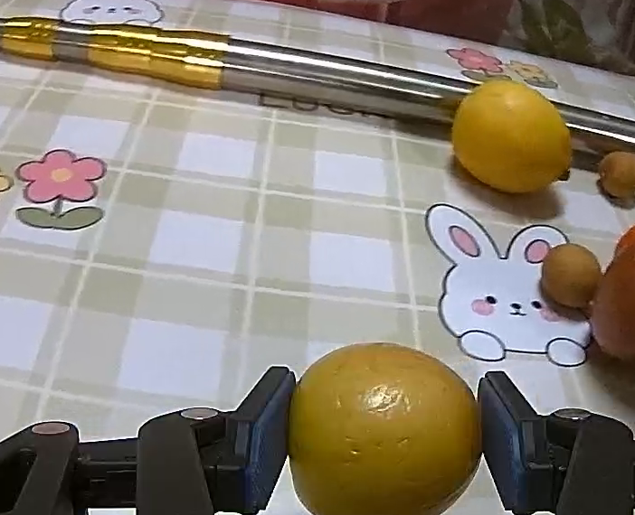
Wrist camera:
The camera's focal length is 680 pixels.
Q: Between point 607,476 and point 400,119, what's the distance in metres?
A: 0.304
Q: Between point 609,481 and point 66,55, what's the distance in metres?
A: 0.355
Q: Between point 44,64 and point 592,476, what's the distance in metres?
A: 0.360
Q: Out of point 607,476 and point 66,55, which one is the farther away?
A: point 66,55
